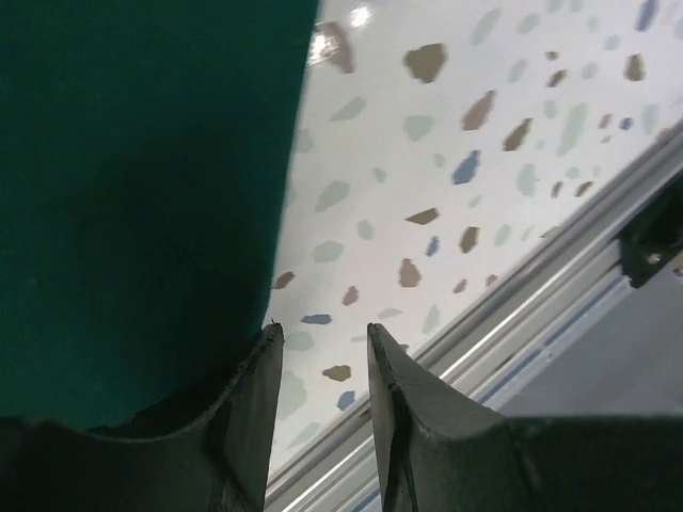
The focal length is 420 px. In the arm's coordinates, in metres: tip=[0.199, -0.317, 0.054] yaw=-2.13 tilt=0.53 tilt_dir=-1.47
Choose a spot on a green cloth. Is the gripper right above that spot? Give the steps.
Green cloth: pixel (147, 111)
Spot straight below the gripper: (287, 271)
Error right in the picture ≈ -0.042 m
Error up in the picture ≈ 0.071 m
Picture right, in the arm's axes = (cos(yaw), sin(yaw)) = (cos(-2.13), sin(-2.13)) = (-0.531, -0.848)
Picture up, in the arm's axes = (-sin(yaw), cos(yaw)) = (0.848, -0.531)
Move = error right × picture right + error up × picture up = -0.042 × (-0.531, -0.848) + 0.071 × (0.848, -0.531) = (0.083, -0.002) m
Target = tip + move = (0.199, -0.317) + (0.083, -0.002) = (0.282, -0.319) m
Distance to move = √(0.083² + (-0.002)²) = 0.083 m
Lined up (within 0.02 m)? 0.083 ≥ 0.02, so no
